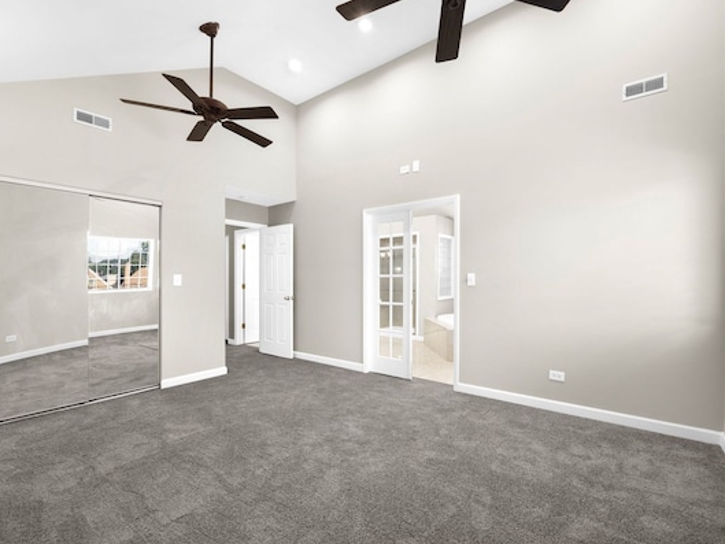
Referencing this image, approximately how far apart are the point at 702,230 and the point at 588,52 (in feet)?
6.05

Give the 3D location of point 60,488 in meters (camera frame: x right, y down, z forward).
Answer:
(-1.81, 1.31, 2.37)

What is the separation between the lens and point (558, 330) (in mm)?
3328

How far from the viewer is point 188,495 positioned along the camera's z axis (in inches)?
87.9

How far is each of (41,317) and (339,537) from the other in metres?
3.49

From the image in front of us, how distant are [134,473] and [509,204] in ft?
12.3

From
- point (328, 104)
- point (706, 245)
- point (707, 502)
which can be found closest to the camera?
point (707, 502)

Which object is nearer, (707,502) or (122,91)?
(707,502)

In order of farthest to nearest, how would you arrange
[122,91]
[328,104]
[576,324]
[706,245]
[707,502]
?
[328,104] > [122,91] > [576,324] > [706,245] > [707,502]

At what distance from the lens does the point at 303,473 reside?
241 centimetres

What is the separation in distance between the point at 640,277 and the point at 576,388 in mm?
1129

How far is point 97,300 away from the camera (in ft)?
13.1

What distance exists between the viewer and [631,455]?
97.6 inches

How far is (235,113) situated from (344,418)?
9.70 ft

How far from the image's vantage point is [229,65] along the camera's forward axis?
15.8 feet

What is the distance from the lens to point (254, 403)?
381 centimetres

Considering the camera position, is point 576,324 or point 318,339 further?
point 318,339

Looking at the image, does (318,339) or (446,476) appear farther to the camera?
(318,339)

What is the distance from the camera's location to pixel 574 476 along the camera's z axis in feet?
7.37

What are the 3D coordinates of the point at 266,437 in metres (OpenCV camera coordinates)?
(-0.75, 1.32, 2.99)

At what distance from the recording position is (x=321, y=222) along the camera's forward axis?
214 inches

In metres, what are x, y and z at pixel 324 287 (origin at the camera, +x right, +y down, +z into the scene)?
(-0.53, 0.22, 5.39)

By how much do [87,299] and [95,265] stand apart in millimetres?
349
